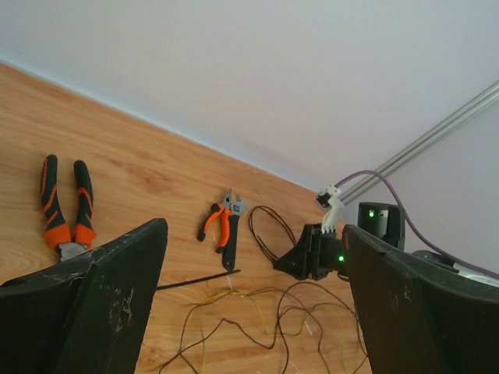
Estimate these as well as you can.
Given the gripper's current pointing direction, how far ahead of the fingertips is the pliers seen at (58, 233)? Answer in metres. Number only.
0.099
On which side, left or right, of the fingers is the pliers seen at (58, 233)?
left
